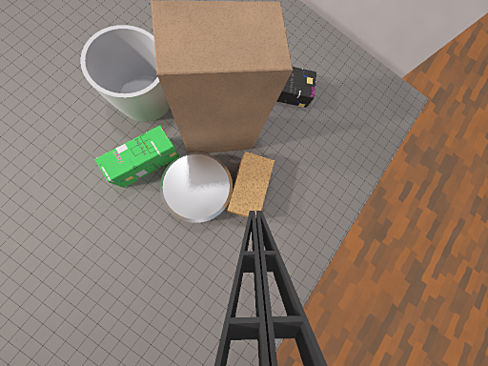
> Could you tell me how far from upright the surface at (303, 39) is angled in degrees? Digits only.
90
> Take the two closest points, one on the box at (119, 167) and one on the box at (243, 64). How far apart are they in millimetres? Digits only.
12
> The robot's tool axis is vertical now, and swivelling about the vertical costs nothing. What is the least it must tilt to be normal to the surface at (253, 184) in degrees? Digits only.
0
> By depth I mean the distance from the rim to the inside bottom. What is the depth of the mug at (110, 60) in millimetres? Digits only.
70
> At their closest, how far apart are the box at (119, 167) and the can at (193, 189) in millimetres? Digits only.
9
